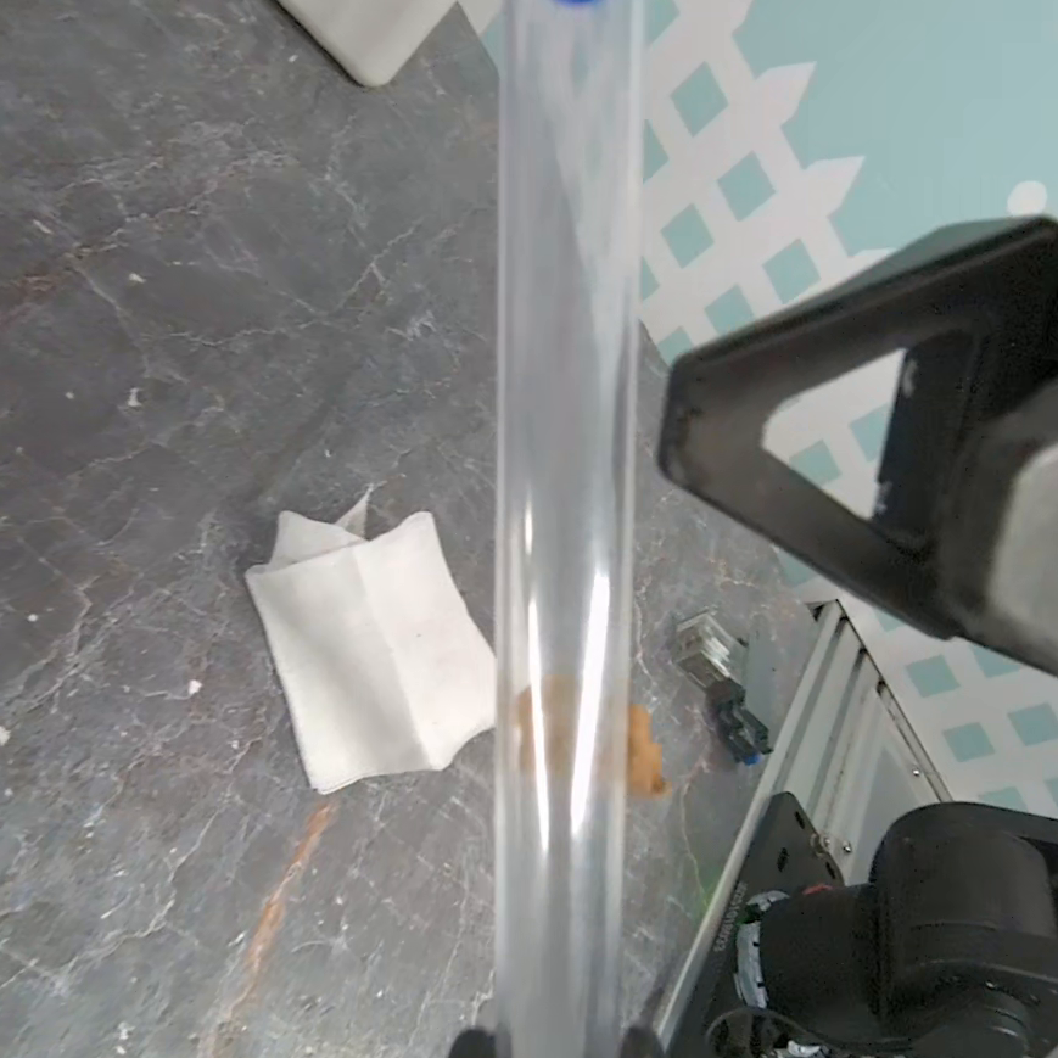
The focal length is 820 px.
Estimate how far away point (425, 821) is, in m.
0.296
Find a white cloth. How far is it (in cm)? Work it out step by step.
Position in the image: (385, 662)
Edge pixels: (275, 667), (465, 607)
Span in the image = √((465 - 275)² + (667 - 607)²) = 199 px
Physical span ≈ 6.6 cm
Distance = focal length · physical span / span in the image = 820 · 6.6 / 199 = 27.2 cm
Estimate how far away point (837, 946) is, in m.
0.350
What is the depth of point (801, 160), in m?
0.522
